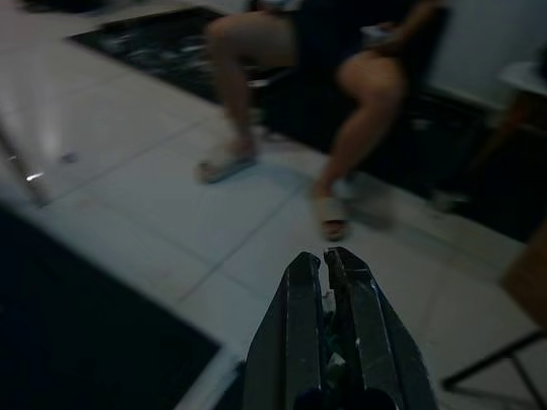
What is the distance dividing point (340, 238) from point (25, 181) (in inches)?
33.64

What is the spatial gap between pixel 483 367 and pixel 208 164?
3.060 feet

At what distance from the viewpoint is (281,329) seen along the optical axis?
0.252ft

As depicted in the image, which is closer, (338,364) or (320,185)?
(338,364)

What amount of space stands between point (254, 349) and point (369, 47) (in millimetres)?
1150

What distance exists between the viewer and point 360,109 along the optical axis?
42.67 inches

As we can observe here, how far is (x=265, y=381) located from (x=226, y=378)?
2.869 ft

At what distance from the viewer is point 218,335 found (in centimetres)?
93.6

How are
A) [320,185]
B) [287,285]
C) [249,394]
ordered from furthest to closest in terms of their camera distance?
[320,185], [287,285], [249,394]

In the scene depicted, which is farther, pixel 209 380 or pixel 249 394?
pixel 209 380

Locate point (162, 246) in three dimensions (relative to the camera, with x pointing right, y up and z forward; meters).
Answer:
(-0.288, -0.108, 1.099)

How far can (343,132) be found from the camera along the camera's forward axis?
3.748ft

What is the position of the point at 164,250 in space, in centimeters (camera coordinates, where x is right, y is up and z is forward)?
(-28.1, -11.7, 109.1)

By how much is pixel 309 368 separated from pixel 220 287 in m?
0.986

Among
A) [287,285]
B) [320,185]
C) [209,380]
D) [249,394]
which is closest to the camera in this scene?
[249,394]

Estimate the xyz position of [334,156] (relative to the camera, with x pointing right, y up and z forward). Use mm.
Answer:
(177, 140, 1199)

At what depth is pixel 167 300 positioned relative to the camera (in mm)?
981

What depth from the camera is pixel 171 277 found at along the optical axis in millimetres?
1028

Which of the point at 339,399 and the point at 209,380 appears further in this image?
the point at 209,380

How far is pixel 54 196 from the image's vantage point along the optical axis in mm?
1171

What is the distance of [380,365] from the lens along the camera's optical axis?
0.226 ft

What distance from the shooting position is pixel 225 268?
1.076m
